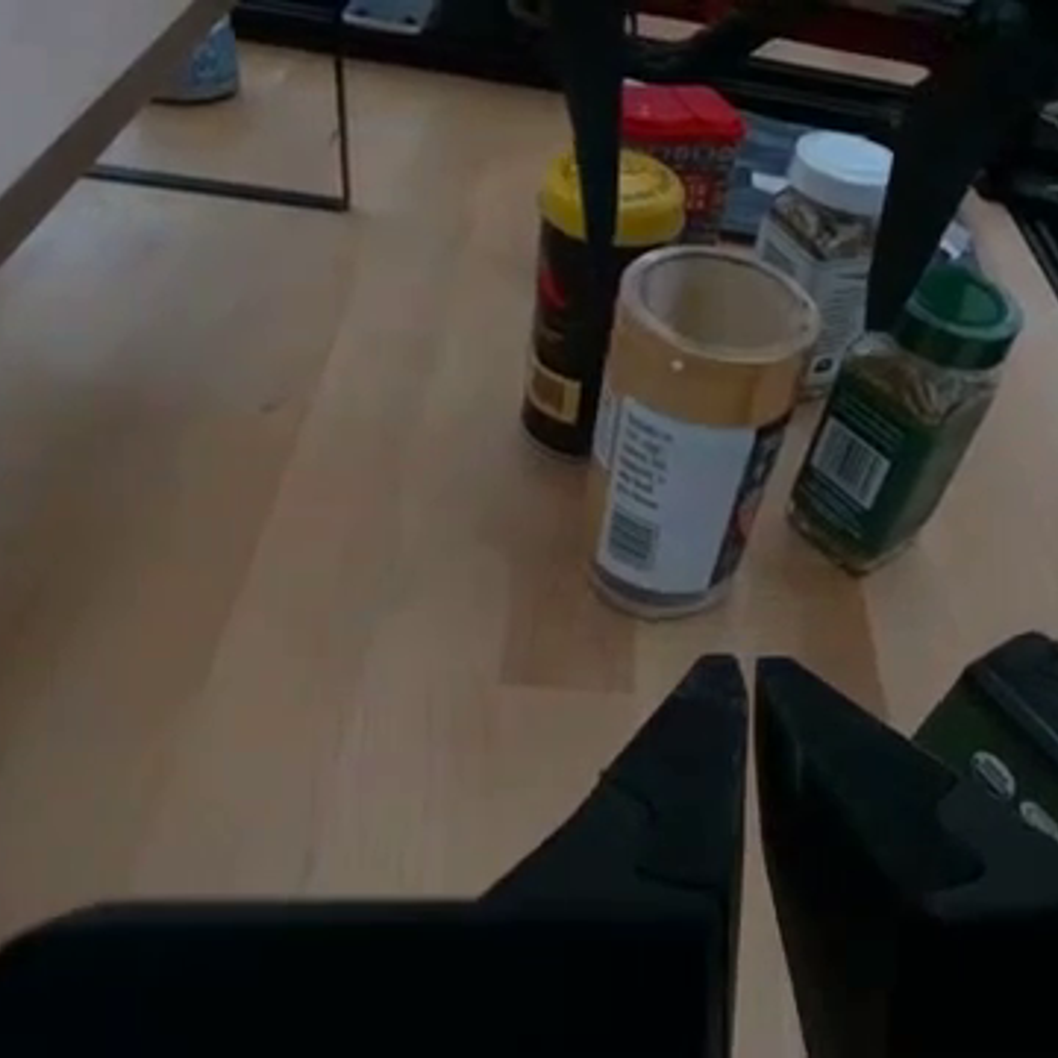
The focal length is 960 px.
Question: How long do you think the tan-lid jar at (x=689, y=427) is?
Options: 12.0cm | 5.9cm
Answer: 12.0cm

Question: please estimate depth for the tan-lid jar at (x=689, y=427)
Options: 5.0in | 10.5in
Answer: 10.5in

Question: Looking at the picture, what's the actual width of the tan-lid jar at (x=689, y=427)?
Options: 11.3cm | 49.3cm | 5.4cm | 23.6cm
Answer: 5.4cm

